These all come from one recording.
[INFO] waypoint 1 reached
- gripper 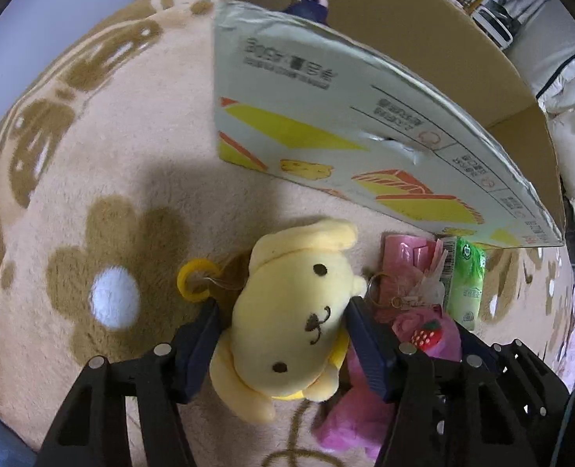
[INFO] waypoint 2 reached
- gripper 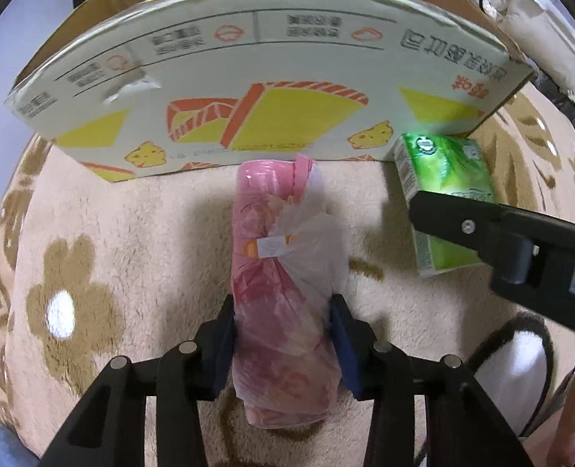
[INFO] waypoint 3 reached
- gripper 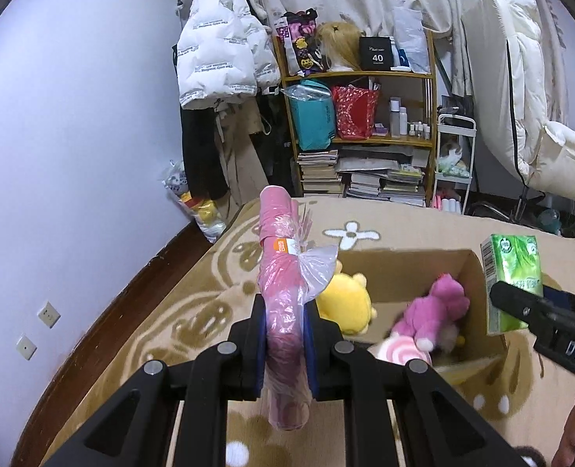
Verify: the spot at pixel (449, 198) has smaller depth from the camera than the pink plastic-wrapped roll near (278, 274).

no

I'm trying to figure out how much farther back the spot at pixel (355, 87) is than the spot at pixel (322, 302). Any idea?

606 millimetres

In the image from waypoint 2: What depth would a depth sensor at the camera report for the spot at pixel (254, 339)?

93 millimetres

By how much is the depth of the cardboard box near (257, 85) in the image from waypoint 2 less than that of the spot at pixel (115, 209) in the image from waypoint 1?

40 millimetres

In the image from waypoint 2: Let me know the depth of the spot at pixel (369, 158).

139 millimetres

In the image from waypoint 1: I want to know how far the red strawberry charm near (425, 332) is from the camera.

96 millimetres

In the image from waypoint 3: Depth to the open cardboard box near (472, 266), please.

232 millimetres

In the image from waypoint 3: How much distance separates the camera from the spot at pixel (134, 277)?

1023 millimetres

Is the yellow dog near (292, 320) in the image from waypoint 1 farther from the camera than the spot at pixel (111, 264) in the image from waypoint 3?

no

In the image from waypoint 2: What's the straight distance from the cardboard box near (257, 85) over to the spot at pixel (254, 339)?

100 millimetres

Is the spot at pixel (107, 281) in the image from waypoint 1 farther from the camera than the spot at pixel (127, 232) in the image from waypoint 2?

no

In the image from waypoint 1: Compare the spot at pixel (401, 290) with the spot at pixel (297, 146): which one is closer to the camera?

the spot at pixel (297, 146)

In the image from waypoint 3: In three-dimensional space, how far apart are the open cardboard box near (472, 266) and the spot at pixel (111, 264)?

1233 millimetres

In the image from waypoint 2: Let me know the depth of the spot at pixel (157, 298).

119 millimetres

